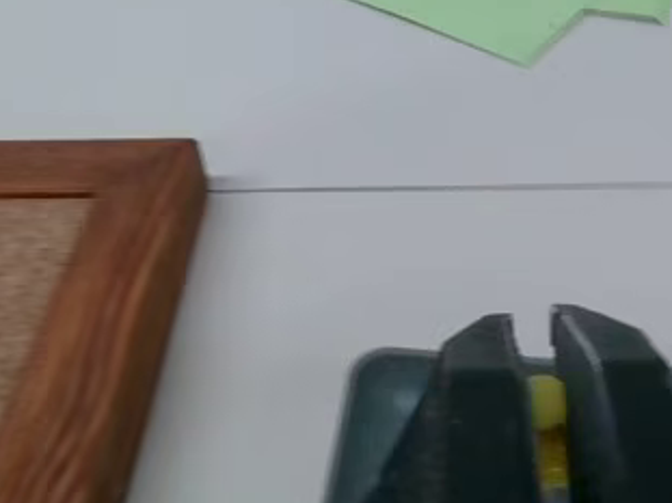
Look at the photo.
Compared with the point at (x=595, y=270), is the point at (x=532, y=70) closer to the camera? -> no
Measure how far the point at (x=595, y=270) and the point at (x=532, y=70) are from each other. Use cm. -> 8.3 centimeters
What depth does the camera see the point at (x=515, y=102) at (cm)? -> 23.3 centimeters
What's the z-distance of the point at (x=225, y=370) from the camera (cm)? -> 16.6 centimeters
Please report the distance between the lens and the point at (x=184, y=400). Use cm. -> 16.2 centimeters
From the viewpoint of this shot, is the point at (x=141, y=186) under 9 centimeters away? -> no
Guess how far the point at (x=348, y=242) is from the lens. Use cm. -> 19.1 centimeters
